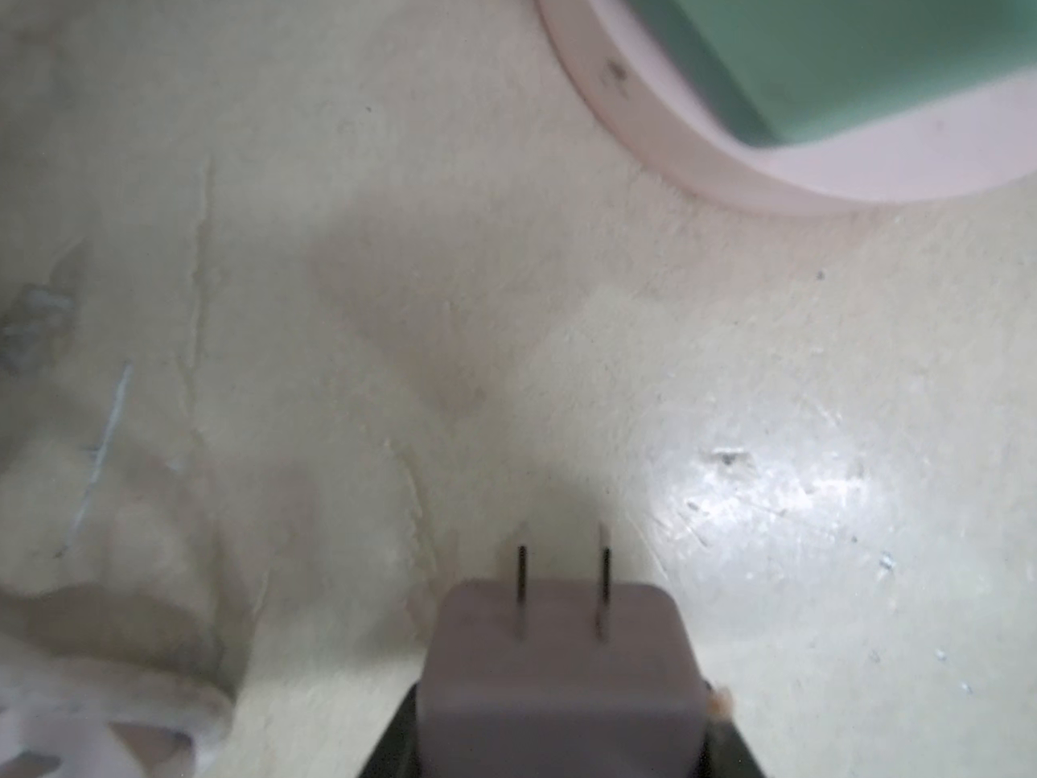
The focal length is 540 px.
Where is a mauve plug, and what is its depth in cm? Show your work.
Position in the image: (556, 652)
Endpoints: (417, 694), (712, 694)
Apparent size = 712 - 417 = 295 px
True size ≈ 4.1 cm
Distance = focal length × true size / apparent size = 540 × 4.1 / 295 = 7.5 cm
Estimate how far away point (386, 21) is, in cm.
9.3
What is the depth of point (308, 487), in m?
0.106
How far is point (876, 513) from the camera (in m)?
0.113
